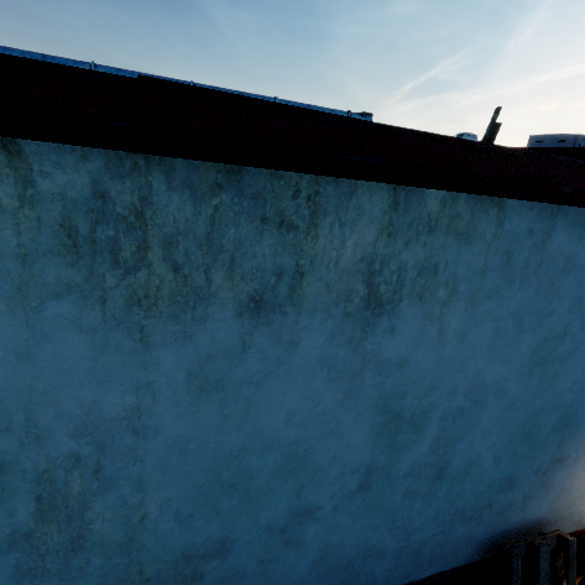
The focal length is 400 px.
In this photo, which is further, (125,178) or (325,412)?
(325,412)

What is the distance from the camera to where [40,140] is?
139 centimetres

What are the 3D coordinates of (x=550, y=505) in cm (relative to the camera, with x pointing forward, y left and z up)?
(391, -242, -200)

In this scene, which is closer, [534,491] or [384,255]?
[384,255]

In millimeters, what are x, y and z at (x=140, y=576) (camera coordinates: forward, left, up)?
(2293, 913, -1696)

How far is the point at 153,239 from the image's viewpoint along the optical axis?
67.5 inches

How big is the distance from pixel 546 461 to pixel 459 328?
1.93m

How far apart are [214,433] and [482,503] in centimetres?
260

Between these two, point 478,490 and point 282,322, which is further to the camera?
point 478,490

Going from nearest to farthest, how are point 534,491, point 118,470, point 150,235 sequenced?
point 150,235 < point 118,470 < point 534,491

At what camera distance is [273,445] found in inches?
93.1

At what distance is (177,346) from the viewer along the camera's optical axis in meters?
1.92

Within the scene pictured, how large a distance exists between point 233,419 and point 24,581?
139 cm

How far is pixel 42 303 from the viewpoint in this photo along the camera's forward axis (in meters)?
1.62

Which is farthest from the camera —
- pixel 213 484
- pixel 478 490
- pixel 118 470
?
pixel 478 490

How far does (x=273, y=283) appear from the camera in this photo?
2.02 m

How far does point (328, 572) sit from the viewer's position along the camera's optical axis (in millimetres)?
2961

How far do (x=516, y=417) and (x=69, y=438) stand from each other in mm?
3148

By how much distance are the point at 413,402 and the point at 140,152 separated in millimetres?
2246

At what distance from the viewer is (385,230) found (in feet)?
7.15

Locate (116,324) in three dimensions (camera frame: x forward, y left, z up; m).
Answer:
(1.77, 0.81, -0.15)

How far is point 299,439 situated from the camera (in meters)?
2.43

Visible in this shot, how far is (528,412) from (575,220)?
151 cm
